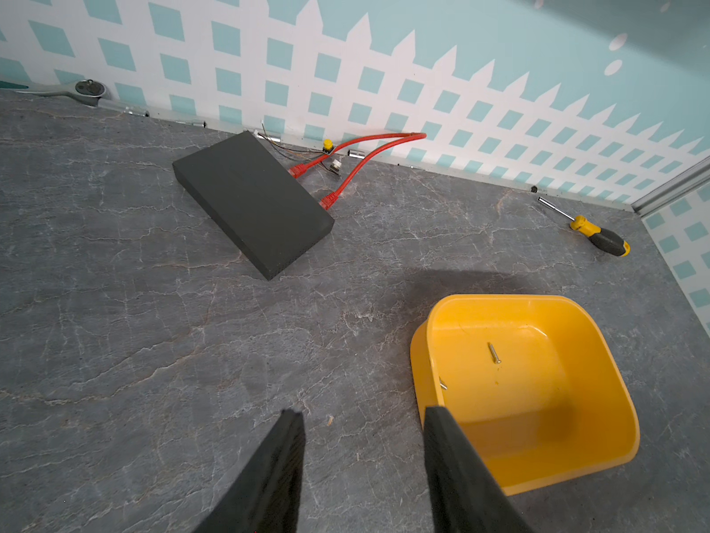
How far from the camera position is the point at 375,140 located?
18.68 inches

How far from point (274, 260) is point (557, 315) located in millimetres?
359

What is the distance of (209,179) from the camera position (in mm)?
326

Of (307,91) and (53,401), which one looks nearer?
(53,401)

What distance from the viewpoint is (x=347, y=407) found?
297 mm

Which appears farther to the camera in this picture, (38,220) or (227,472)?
(38,220)

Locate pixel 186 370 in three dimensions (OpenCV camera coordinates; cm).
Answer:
(-14.9, 8.6, 26.9)

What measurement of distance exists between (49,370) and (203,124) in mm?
300

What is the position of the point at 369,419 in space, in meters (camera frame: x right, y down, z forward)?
(0.015, 0.141, 0.298)

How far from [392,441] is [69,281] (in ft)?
1.081

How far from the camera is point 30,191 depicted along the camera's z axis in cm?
29.1

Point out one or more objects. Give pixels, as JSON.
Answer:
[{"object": "box", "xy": [574, 461]}]

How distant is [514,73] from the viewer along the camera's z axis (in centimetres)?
40.7

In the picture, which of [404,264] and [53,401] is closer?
[53,401]

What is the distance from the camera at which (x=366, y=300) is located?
0.353 m

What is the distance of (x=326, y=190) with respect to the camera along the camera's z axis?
40.4 cm

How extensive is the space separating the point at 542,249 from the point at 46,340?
624 millimetres

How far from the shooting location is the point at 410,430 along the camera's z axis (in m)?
0.306
